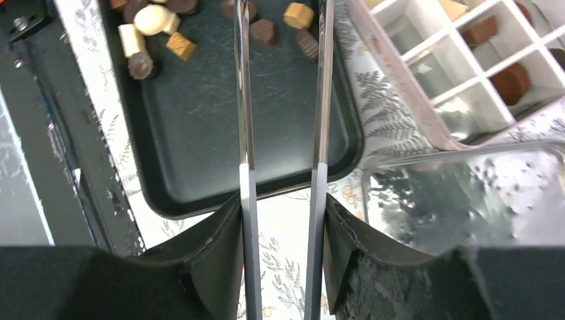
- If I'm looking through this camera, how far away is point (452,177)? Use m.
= 0.269
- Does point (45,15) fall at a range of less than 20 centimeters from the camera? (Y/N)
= N
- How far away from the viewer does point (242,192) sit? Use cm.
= 11.9
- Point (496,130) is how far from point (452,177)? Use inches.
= 2.2
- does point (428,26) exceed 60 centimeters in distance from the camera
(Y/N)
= N
